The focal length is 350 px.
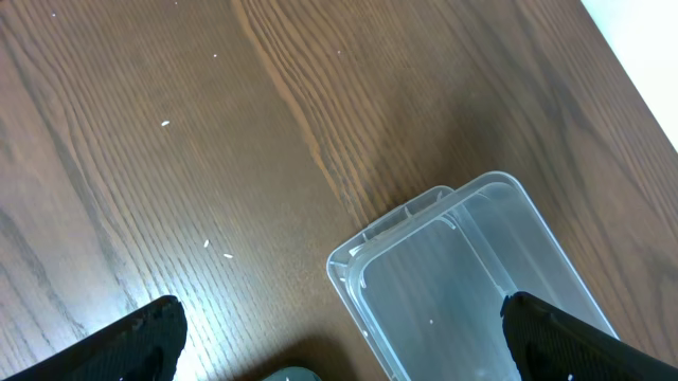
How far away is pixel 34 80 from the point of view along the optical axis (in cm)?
30.0

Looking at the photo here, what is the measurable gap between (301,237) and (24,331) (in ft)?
0.754

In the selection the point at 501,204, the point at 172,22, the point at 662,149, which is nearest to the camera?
the point at 501,204

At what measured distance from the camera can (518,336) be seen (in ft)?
0.288

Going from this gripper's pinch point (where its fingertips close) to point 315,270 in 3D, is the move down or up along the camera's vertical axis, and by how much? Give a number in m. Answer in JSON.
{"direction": "down", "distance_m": 0.037}

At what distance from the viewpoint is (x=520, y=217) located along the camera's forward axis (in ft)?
0.802

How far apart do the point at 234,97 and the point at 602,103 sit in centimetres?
39.5

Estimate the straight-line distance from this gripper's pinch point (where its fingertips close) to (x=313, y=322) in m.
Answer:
0.222

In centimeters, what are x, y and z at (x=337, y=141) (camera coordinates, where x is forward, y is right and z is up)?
(32.8, -0.4, 4.8)

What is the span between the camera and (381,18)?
0.355 meters

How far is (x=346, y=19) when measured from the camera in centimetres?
34.9

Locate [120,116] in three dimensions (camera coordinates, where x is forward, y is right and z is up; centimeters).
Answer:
(30.5, -19.8, 6.7)

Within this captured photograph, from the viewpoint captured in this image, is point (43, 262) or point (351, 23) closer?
point (43, 262)

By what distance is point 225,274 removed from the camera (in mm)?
297

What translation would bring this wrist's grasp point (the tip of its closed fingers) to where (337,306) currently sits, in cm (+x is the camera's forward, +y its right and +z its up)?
(21.0, -0.2, -6.8)

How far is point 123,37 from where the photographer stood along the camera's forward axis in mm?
316

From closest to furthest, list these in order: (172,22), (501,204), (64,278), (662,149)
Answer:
(501,204)
(64,278)
(172,22)
(662,149)

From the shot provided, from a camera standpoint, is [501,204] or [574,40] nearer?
[501,204]

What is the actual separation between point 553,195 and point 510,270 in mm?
98

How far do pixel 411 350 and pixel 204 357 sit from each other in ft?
0.583

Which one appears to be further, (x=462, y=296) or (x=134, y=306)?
(x=462, y=296)

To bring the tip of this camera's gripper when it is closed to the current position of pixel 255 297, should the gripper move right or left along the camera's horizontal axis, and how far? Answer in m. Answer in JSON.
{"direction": "left", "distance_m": 0.073}

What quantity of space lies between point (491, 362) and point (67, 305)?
0.368m

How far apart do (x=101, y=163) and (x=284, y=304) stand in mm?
202

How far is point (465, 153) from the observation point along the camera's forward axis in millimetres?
345

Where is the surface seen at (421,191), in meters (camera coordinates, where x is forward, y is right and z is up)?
(0.332, 0.077, 0.001)

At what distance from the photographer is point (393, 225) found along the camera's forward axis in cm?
32.2
